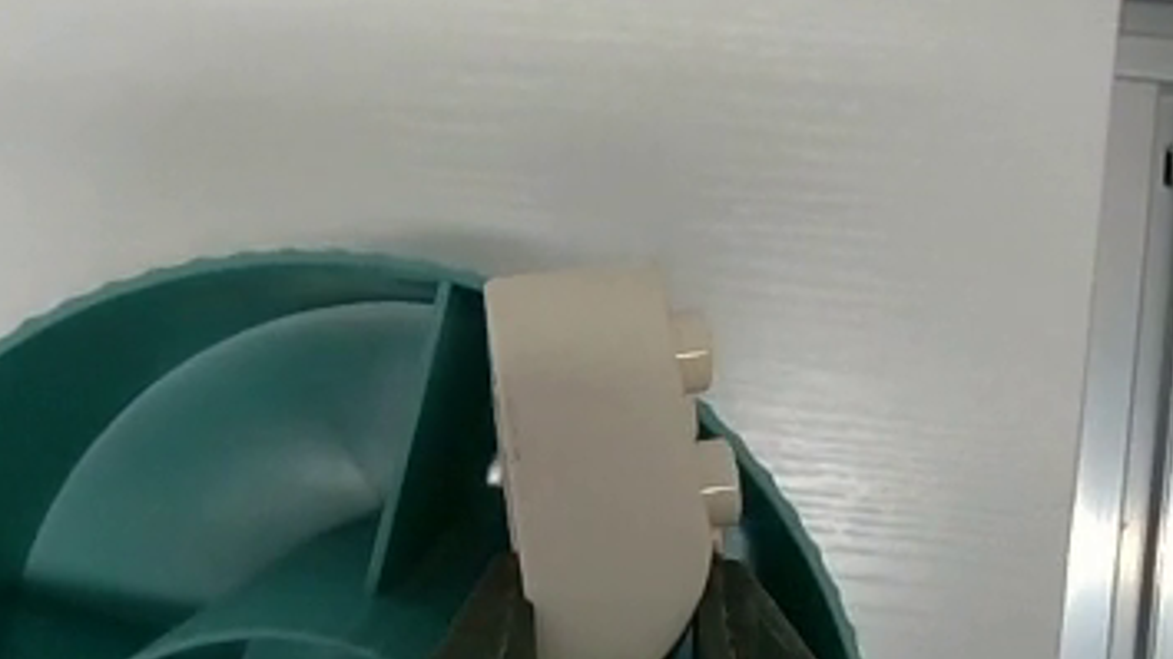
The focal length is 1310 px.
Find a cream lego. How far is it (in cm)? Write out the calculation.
Location: (608, 481)
Opposite edges: (507, 530), (739, 487)
Size in the image = sqrt((739 - 507)^2 + (530 - 487)^2) = 236 px
Actual size: about 2.4 cm
Depth = focal length * actual size / size in the image = 1310 * 2.4 / 236 = 13.3 cm
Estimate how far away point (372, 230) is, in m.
0.259
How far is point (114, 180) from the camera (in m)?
0.257
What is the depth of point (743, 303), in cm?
26.1
